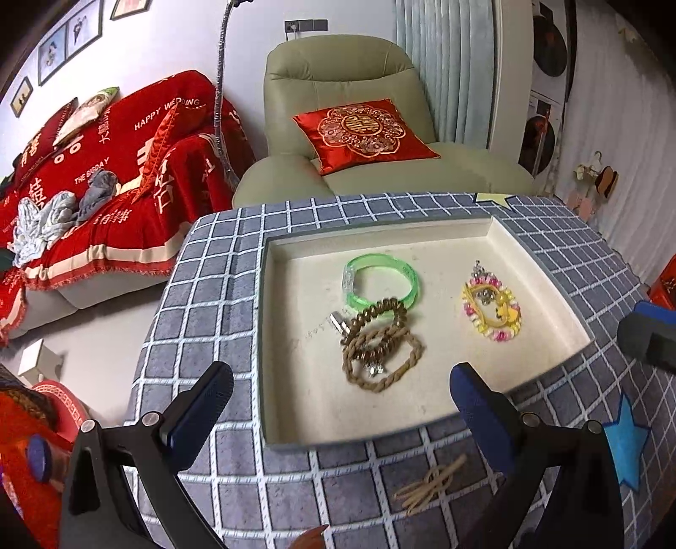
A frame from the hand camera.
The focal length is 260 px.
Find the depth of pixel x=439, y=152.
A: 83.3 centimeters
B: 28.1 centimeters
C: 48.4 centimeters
A
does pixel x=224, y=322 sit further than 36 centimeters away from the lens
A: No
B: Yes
A
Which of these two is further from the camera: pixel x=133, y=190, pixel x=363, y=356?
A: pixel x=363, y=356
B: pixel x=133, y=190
B
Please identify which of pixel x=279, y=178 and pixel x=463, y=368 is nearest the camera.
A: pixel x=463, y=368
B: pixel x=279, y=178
A
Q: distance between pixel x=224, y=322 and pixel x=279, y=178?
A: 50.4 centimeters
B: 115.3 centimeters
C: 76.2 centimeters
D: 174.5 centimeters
A
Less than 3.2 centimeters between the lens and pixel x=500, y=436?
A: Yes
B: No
B
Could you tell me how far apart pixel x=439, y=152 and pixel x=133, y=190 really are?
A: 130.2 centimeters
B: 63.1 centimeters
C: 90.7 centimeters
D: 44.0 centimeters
A
